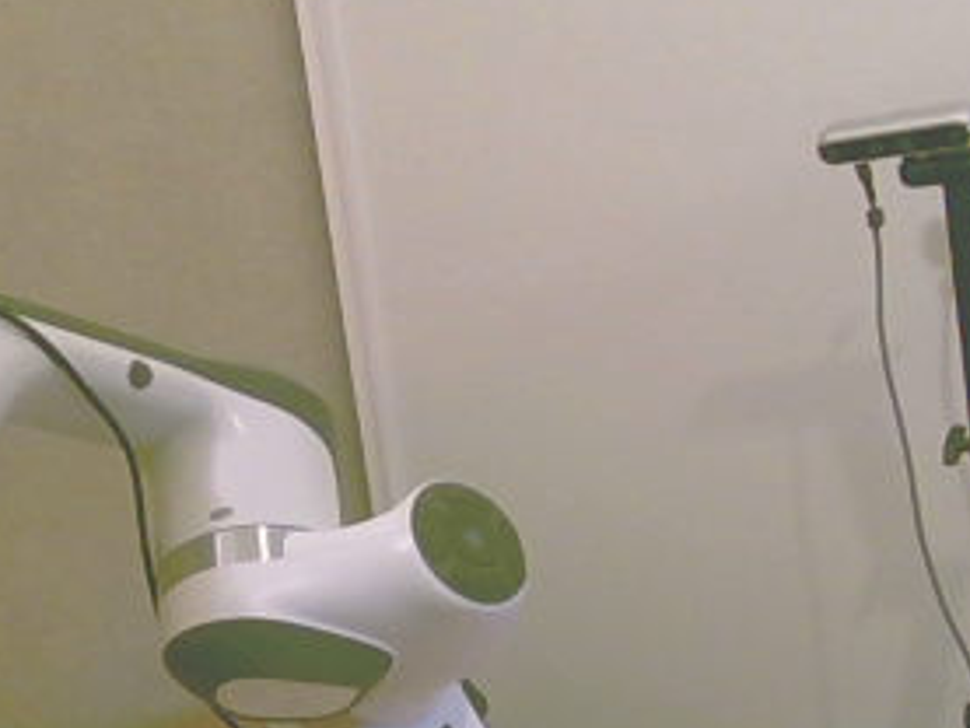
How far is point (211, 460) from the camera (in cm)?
67.3
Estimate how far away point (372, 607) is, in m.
0.648
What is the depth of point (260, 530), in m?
0.653
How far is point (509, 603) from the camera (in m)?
0.670
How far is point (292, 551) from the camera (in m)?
0.649
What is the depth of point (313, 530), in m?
0.669
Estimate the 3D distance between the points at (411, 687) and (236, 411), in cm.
16.5
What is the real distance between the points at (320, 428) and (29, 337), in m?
0.169
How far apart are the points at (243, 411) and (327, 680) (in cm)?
14.2
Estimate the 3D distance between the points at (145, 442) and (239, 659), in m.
0.128
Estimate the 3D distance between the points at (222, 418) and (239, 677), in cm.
13.1
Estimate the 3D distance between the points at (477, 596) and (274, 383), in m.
0.157
